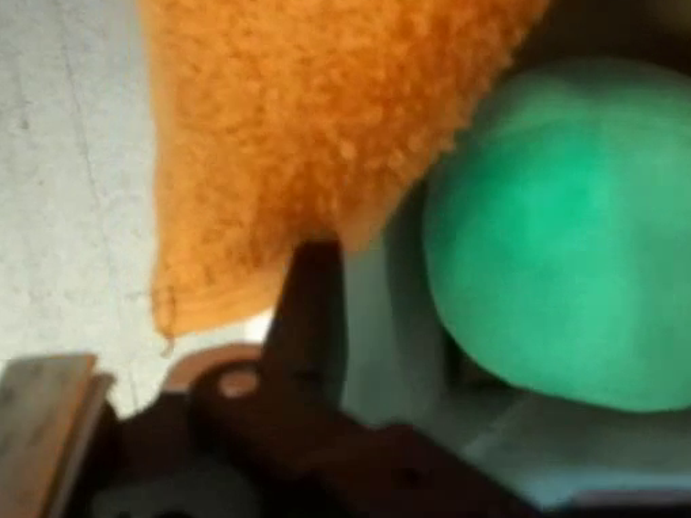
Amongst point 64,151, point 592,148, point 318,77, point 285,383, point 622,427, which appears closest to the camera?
point 285,383

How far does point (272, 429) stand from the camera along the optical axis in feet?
0.352

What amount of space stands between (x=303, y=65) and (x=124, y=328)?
773mm

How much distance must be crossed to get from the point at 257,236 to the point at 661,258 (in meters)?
0.066

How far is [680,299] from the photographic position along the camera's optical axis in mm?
161

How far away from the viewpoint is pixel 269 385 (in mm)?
116

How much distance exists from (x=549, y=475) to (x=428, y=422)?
0.042 metres

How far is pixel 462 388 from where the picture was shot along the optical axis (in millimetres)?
234

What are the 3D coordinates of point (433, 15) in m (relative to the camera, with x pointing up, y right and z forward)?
(0.032, 0.011, 0.128)

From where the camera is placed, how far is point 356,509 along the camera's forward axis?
0.088 metres

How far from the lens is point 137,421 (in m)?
0.119

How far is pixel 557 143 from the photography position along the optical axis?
0.166 metres

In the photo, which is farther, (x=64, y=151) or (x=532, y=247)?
(x=64, y=151)

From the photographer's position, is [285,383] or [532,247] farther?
[532,247]

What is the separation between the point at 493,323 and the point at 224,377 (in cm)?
7.3

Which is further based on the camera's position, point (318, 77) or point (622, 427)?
point (622, 427)

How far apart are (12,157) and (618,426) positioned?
77.3cm

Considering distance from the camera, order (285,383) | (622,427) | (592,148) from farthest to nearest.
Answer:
(622,427)
(592,148)
(285,383)

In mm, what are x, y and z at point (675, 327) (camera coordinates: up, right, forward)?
(-12, 55, 163)

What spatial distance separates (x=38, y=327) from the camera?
0.919m

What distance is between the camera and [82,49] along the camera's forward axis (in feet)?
2.725

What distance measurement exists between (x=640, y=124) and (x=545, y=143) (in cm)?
1.6

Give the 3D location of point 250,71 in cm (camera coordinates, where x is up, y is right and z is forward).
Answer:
(2.7, -1.4, 14.5)
